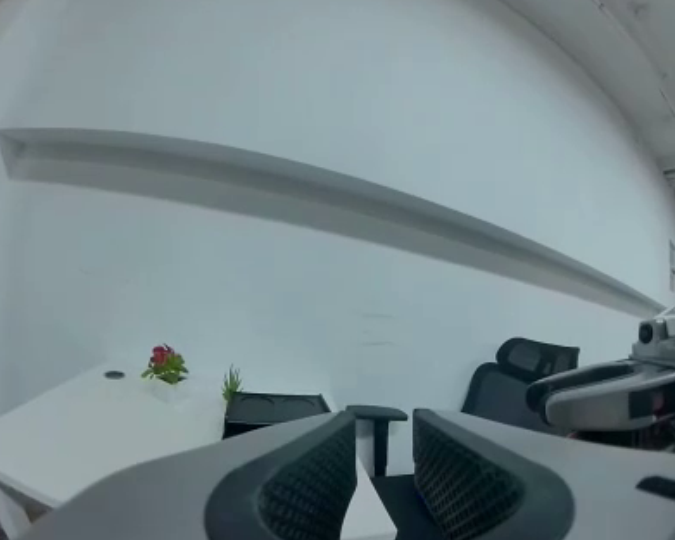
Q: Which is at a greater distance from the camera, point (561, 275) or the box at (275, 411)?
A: Point (561, 275)
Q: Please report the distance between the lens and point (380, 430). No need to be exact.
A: 0.84 m
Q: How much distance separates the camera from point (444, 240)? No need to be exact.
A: 0.94 m
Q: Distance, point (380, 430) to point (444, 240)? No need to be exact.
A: 0.76 m
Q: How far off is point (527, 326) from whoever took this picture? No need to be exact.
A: 1.02 m
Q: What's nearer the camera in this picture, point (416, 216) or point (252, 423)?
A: Point (252, 423)
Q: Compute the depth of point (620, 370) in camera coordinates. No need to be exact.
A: 0.13 m
